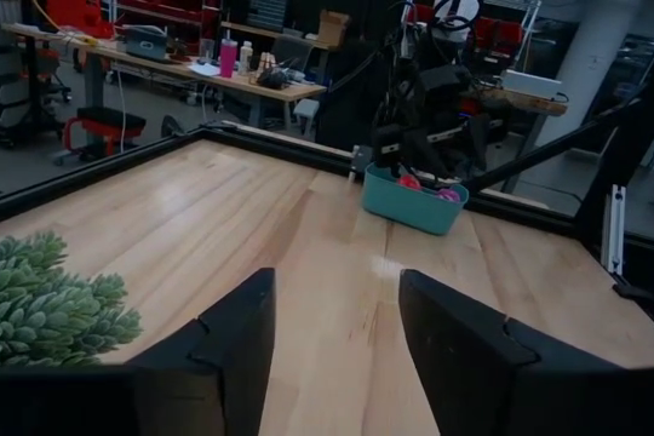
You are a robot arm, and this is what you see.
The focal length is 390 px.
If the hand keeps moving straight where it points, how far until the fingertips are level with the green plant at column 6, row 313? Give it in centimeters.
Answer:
1.9 centimeters in the pointing direction.
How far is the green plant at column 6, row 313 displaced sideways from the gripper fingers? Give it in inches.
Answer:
Just about 4.4 inches to the left.
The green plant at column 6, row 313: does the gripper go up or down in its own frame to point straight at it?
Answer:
It's down in the gripper's frame.
